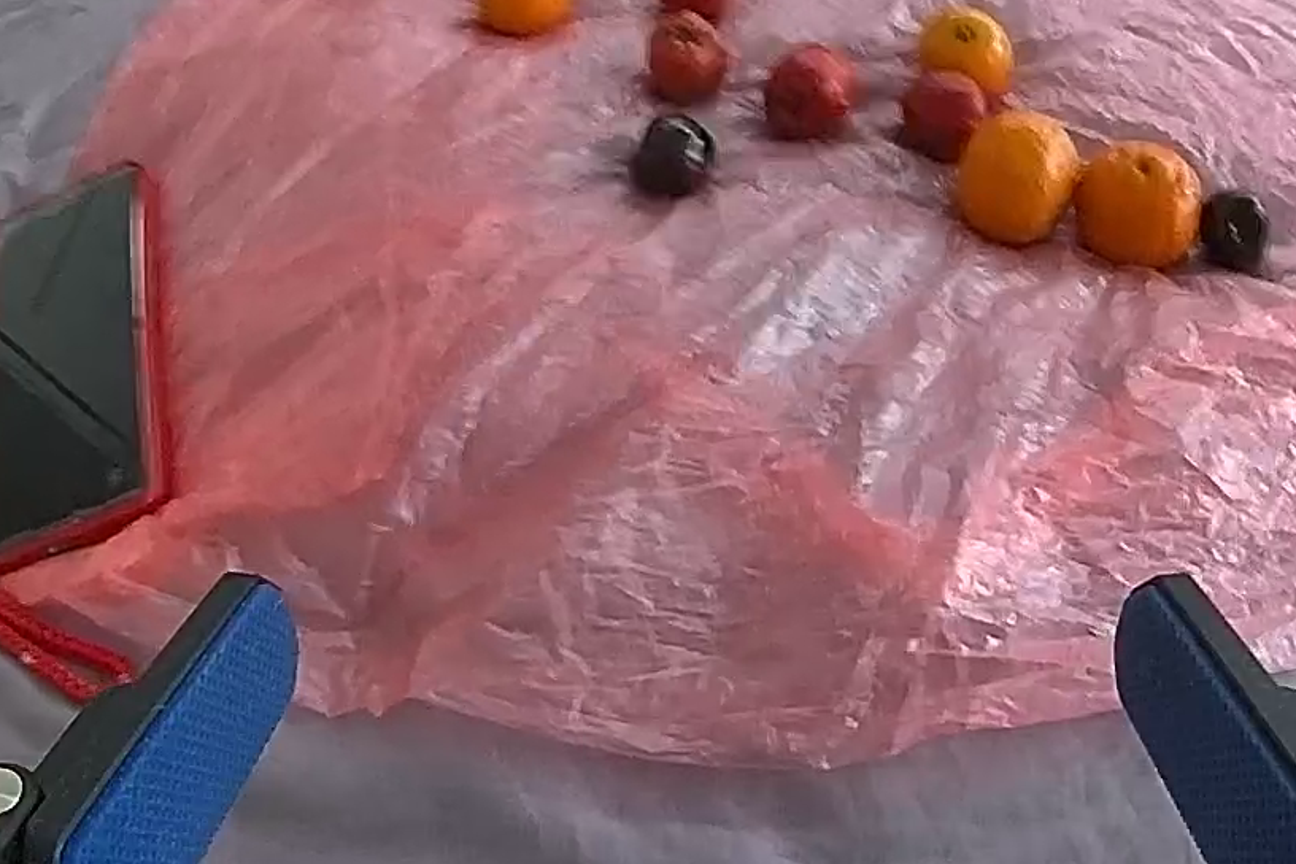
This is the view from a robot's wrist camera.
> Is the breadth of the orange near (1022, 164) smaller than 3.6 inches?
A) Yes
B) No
A
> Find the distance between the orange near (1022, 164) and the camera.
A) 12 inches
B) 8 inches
A
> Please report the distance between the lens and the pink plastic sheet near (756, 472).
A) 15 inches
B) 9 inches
B
